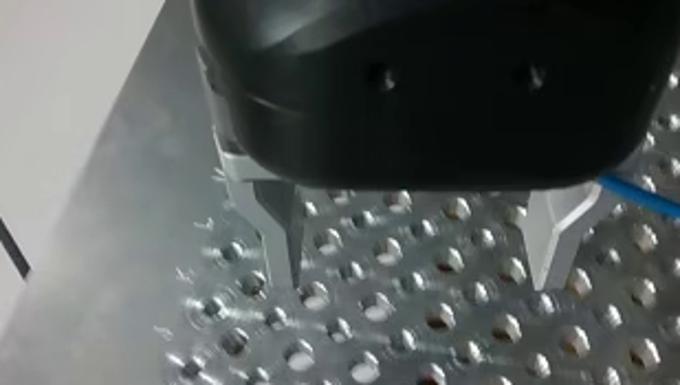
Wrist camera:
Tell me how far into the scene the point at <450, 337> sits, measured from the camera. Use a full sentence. The point at <450, 337> sits 20.0 cm from the camera.
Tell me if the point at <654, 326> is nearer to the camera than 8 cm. no
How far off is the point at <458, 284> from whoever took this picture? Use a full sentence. The point at <458, 284> has a depth from the camera of 20.9 cm.
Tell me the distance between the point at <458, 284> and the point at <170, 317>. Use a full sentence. A string stretched from the point at <458, 284> to the point at <170, 317> would measure 9.1 cm.
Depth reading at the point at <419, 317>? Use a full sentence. The distance between the camera and the point at <419, 317> comes out to 20.4 cm.
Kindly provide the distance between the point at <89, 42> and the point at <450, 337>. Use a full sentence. Taking depth into account, the point at <89, 42> and the point at <450, 337> are 20.1 cm apart.
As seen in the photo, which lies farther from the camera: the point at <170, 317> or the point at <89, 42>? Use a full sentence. Comparing how far the point at <170, 317> and the point at <89, 42> are from the camera, the farther is the point at <89, 42>.
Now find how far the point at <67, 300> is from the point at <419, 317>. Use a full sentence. A straight line from the point at <419, 317> to the point at <67, 300> would be 11.2 cm long.
